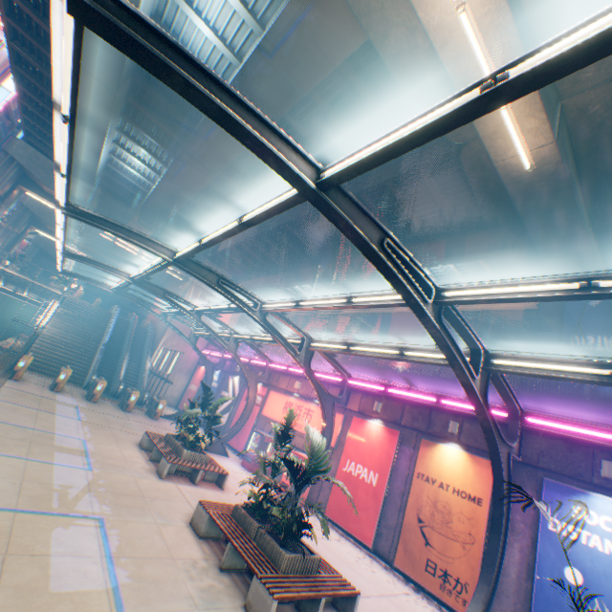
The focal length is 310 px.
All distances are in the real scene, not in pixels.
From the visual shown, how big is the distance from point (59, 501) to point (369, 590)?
333 inches

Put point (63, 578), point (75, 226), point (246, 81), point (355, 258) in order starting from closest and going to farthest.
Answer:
point (63, 578), point (246, 81), point (355, 258), point (75, 226)

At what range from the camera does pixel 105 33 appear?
9.87 ft

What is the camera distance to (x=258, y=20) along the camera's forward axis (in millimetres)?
10680

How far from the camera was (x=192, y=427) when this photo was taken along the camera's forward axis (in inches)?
538

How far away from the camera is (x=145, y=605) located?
512cm

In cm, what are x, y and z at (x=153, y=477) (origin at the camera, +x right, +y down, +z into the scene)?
(-532, 599, 1068)

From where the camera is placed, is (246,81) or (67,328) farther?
(67,328)

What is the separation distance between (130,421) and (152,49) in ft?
62.8

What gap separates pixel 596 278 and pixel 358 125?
38.4 ft

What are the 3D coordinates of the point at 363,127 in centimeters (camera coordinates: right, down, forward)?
(250, -770, 1321)

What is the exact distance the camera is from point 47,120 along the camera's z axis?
20562 mm

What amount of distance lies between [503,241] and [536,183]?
151 inches

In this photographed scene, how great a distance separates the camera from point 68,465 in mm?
9094

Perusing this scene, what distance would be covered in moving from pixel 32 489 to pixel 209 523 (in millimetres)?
4232

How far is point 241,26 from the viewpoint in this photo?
11.1 metres

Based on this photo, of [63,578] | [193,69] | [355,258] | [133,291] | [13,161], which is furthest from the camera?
[133,291]

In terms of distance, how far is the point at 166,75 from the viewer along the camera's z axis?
3.31 metres

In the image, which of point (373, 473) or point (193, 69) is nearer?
point (193, 69)

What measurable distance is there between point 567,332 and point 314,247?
16.8 m

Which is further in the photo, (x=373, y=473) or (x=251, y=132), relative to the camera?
(x=373, y=473)

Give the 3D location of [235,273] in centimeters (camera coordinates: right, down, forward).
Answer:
(-794, -373, 3456)

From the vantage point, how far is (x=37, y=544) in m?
5.54
